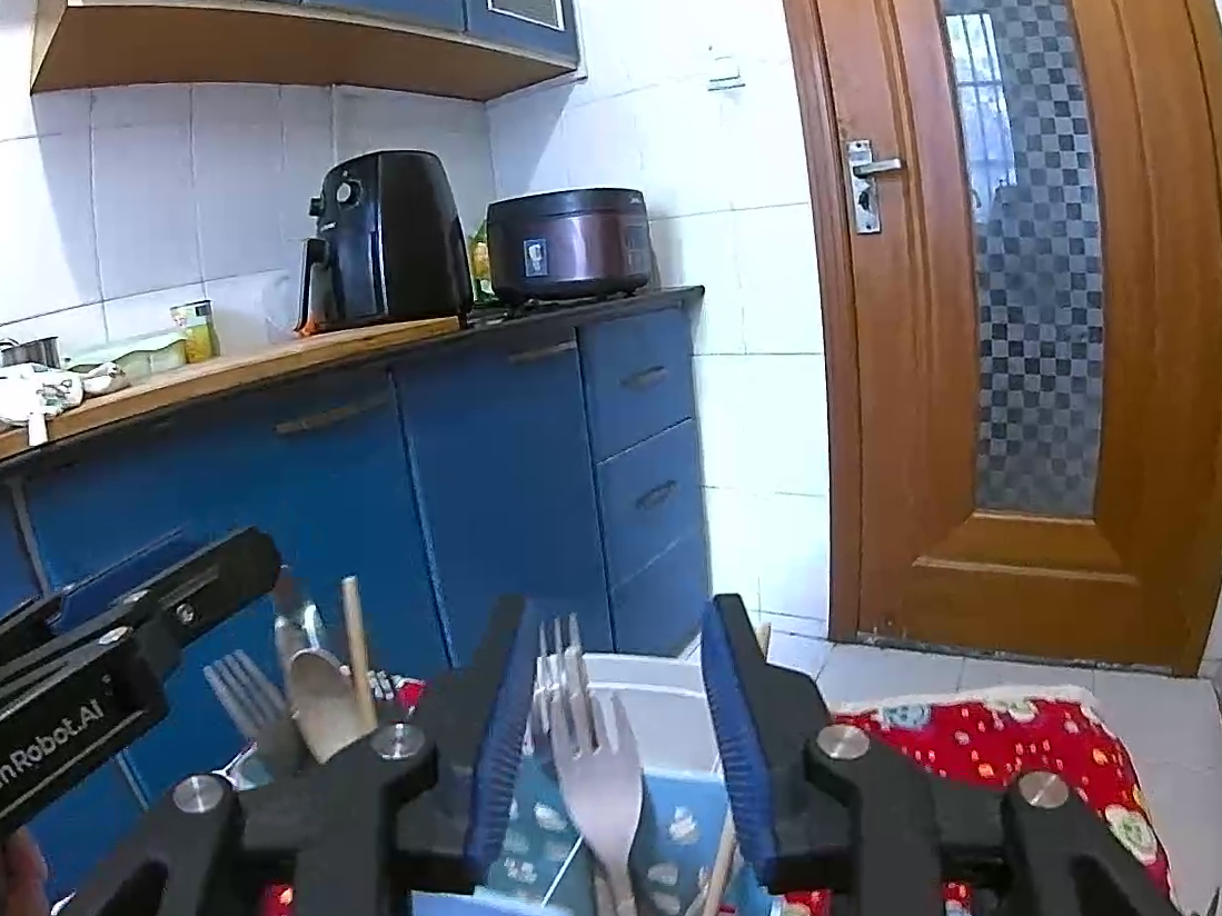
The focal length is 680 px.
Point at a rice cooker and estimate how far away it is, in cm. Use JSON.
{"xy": [573, 242], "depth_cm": 119.6}
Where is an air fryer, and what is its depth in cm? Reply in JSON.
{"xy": [389, 237], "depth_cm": 96.6}
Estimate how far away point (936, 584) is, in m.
1.287
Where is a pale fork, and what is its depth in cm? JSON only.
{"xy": [597, 769], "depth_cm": 19.8}
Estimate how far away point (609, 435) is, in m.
1.201
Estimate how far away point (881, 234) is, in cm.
117.2
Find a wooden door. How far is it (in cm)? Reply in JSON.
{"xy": [1001, 203], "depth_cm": 103.9}
